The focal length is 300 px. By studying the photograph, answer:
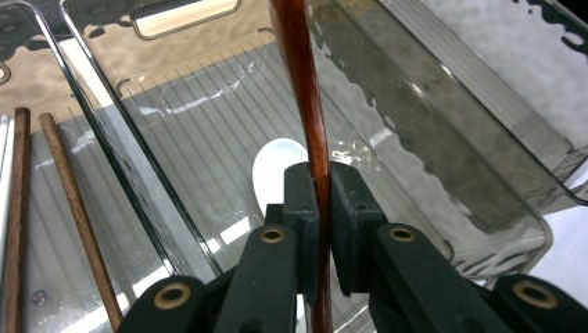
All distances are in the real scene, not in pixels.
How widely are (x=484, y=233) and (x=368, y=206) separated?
0.158 metres

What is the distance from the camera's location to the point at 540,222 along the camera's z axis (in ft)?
0.517

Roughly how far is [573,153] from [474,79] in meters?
0.110

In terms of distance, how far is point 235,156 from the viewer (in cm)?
22.5

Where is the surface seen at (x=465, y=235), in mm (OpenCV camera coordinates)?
(119, 47, 208)

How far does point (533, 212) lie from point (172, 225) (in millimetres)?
212

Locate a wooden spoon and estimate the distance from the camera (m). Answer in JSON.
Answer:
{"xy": [305, 104], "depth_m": 0.080}

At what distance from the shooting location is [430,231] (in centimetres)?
22.7

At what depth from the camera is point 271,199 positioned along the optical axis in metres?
0.202

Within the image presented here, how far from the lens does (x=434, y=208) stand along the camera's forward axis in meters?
0.223

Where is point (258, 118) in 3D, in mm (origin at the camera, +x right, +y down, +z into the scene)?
(-28, -39, 242)

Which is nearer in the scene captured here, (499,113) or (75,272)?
(75,272)

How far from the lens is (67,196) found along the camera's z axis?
18.2 centimetres

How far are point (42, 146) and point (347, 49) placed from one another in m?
0.226

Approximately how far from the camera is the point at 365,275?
0.074 meters

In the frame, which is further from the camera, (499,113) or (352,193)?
(499,113)

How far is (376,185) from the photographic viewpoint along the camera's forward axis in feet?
0.771

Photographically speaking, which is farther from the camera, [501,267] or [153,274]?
[153,274]
